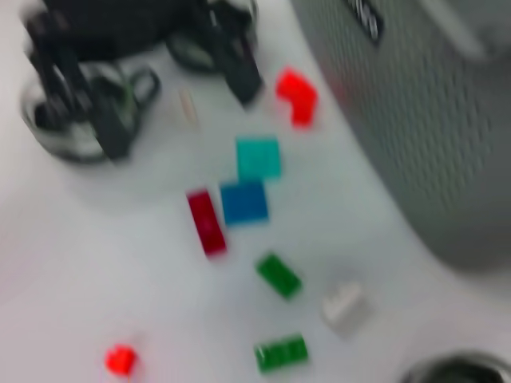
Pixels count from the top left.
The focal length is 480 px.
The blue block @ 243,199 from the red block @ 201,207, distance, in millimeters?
31 mm.
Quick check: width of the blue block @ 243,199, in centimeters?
3.1 cm.
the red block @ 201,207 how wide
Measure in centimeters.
1.4 cm.
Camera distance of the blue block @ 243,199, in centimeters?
35.0 cm.
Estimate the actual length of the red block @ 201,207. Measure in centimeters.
4.7 cm.
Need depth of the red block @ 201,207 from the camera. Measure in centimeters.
34.3 cm.
